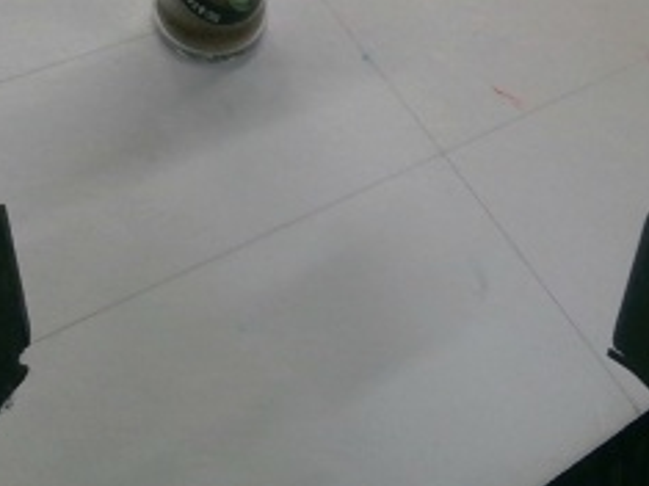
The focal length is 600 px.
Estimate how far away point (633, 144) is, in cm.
23.0
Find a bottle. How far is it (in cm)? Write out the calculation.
Location: (208, 1)
Opposite edges: (156, 6), (263, 6)
Apparent size = 263 - 156 = 107 px
Real size ≈ 3.8 cm
Depth = focal length × real size / apparent size = 600 × 3.8 / 107 = 21.3 cm
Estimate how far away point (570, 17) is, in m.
0.254
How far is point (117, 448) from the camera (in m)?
0.162
